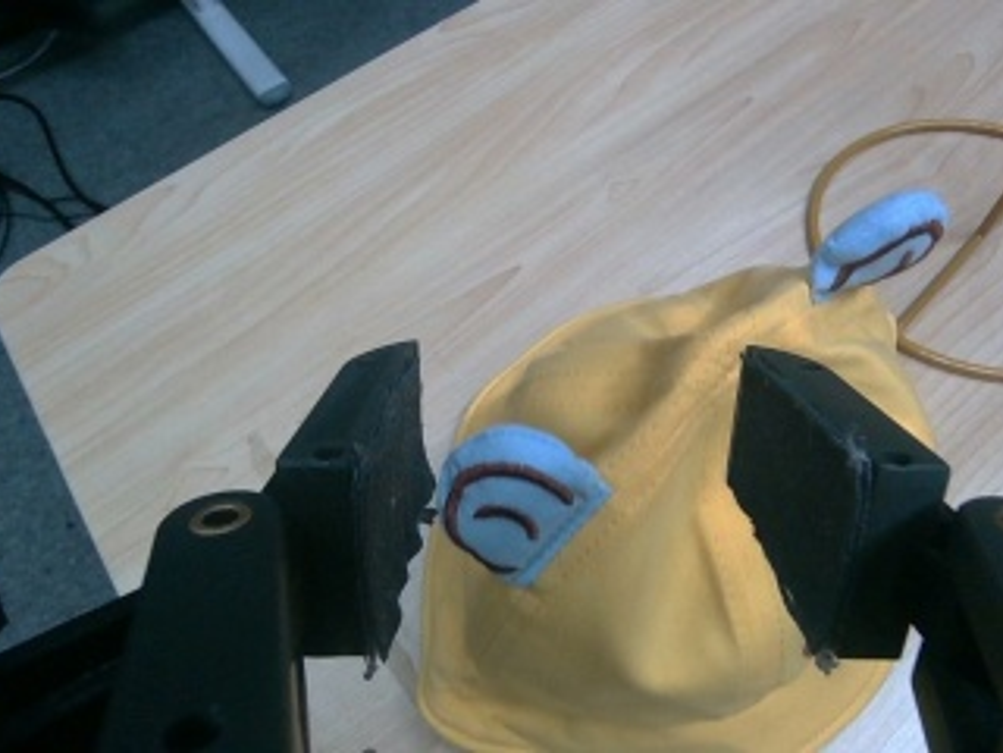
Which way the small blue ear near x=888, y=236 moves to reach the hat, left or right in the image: left.
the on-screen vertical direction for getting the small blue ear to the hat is down
